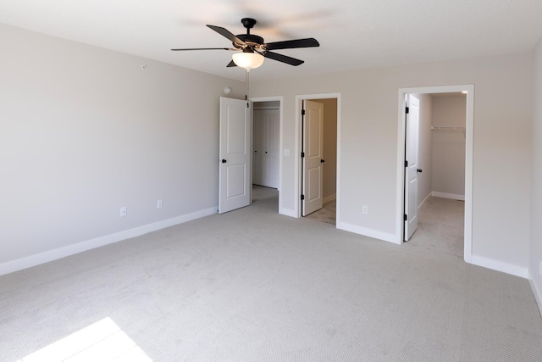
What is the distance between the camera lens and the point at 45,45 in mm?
3156

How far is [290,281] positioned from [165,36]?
2.74 meters

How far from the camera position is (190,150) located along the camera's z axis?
489 centimetres

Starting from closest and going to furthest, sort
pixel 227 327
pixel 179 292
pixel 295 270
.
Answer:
pixel 227 327 → pixel 179 292 → pixel 295 270

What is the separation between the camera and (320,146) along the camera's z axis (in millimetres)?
5789

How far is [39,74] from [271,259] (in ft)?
10.3

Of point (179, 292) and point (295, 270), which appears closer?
point (179, 292)

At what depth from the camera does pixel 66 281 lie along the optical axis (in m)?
2.91

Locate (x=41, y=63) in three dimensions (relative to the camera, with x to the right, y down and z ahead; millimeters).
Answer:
(-2364, -1210, 3141)

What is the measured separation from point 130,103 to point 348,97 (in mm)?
2992

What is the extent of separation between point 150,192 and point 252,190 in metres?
3.62

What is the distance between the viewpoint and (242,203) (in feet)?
19.3

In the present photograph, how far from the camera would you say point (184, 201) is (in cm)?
488

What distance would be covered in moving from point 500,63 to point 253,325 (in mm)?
3590

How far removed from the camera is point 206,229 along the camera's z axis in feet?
14.9

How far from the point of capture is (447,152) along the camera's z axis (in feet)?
23.4

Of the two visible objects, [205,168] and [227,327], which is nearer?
[227,327]

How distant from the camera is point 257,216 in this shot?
529cm

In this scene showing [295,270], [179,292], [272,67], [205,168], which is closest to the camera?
[179,292]

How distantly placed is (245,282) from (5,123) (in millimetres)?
2766

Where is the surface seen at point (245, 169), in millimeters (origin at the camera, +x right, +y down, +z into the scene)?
(-492, -210, 5820)

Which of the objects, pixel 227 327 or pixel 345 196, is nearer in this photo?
pixel 227 327

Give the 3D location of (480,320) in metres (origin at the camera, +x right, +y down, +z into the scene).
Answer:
(1.61, 1.07, 2.35)
